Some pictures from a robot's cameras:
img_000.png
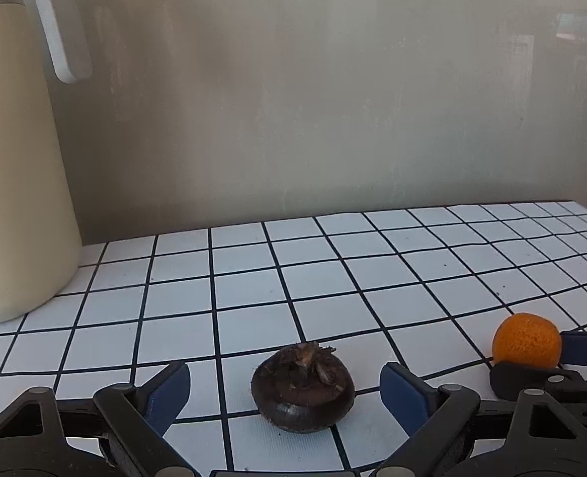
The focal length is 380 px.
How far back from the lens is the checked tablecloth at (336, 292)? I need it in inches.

9.6 in

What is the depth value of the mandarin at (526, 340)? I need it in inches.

6.2 in

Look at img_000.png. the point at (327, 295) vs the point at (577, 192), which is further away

the point at (577, 192)

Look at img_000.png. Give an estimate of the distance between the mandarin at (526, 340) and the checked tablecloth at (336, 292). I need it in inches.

4.9 in

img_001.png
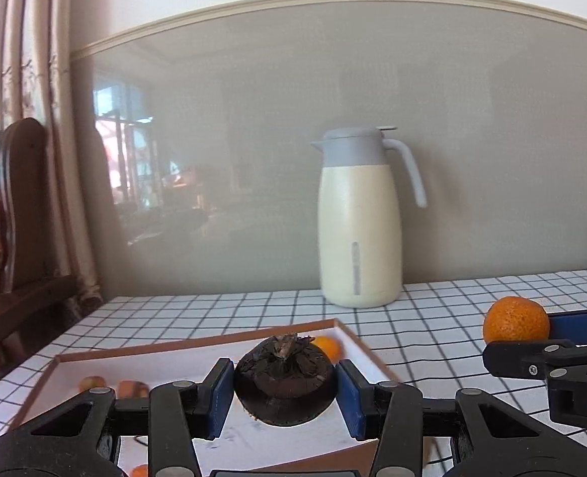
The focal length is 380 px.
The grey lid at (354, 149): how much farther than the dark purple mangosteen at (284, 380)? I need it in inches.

16.2 in

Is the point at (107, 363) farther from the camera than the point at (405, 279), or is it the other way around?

the point at (405, 279)

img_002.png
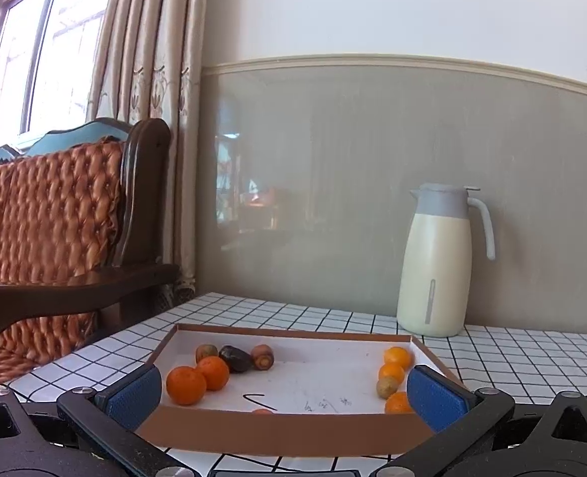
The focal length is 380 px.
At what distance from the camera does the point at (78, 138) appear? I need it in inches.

33.9 in

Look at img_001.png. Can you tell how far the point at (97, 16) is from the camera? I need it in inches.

26.9 in

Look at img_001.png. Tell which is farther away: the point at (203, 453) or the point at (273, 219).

the point at (273, 219)

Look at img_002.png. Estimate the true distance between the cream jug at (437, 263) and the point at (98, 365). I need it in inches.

22.1 in

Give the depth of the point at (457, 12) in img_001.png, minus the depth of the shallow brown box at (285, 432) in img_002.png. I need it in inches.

12.5 in

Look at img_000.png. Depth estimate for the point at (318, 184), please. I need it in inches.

14.6 in

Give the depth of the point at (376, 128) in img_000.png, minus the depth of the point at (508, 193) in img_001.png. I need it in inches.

-11.7 in

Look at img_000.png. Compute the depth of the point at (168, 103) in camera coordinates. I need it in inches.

12.1 in

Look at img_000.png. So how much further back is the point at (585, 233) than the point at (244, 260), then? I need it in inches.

1.9 in

